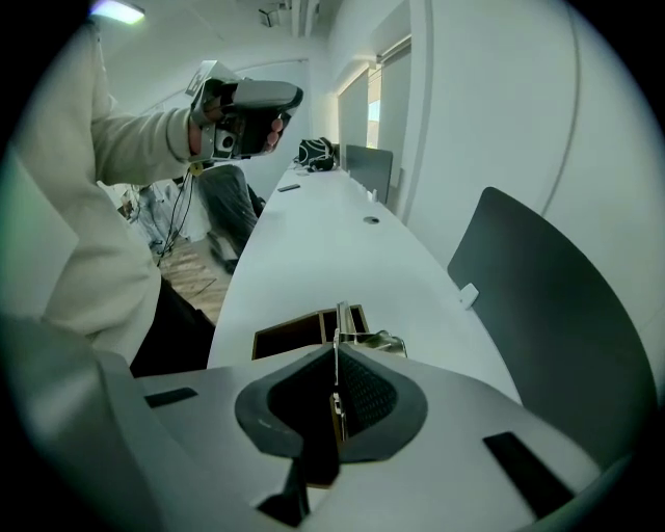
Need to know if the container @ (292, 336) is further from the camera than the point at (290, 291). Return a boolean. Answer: false
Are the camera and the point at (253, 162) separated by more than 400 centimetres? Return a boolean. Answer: false
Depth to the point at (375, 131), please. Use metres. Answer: ~0.992 metres
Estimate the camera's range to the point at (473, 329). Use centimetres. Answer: ~27.1 centimetres
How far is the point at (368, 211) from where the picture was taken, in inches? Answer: ~26.9 inches
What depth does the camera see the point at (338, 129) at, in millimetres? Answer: ~1876 millimetres
